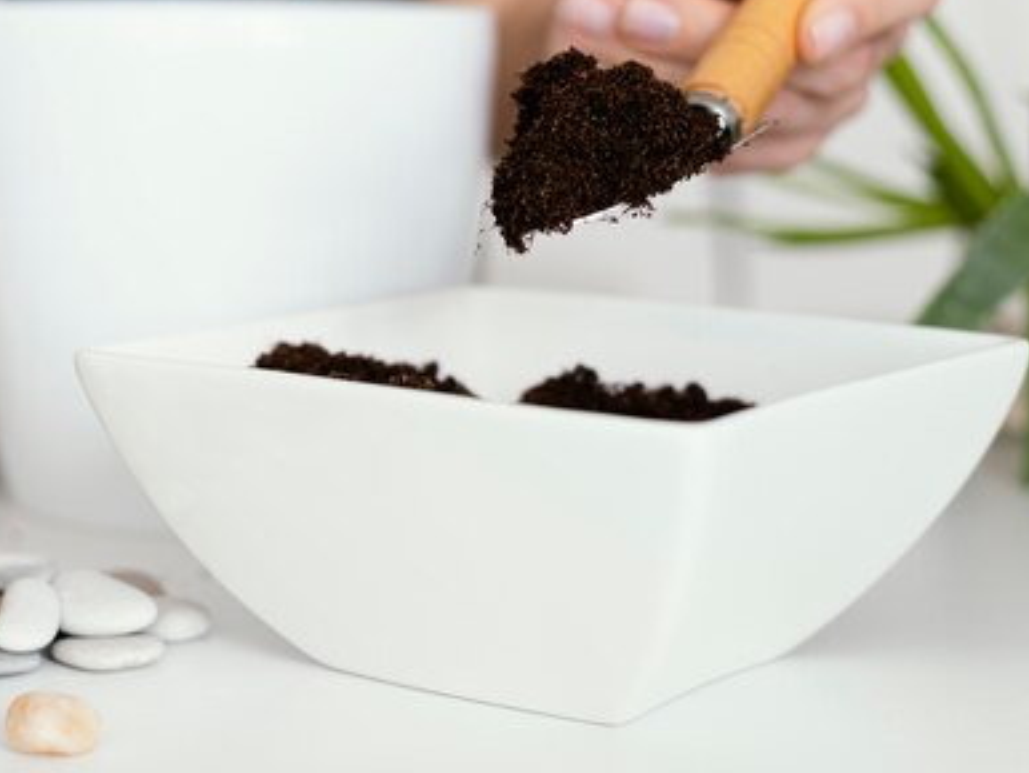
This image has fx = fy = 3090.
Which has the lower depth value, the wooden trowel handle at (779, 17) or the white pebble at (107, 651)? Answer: The nearer one is the white pebble.
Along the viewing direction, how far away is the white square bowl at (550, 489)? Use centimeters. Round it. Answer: Somewhere near 60 centimeters.
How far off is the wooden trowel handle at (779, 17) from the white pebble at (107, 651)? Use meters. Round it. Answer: My estimate is 0.23 meters.
